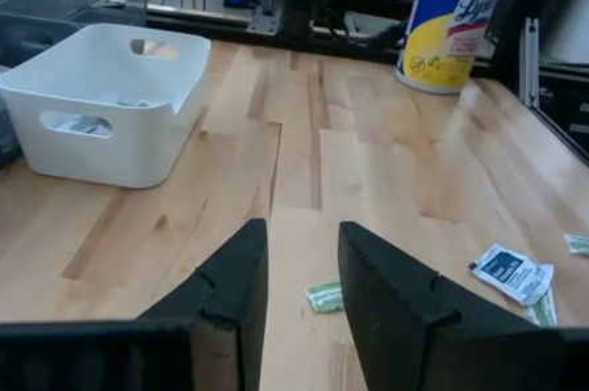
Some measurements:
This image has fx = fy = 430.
> In the eye-in-hand camera, how far vertically is the blue-printed packet at (505, 269) from the gripper's approach line?
134 millimeters down
> Is the gripper more to the left than the blue-printed packet at (505, 269) is?
yes
> Determine if the end effector, advanced 400 millimeters along its pointing direction, would still be short of the blue-printed packet at (505, 269).
no
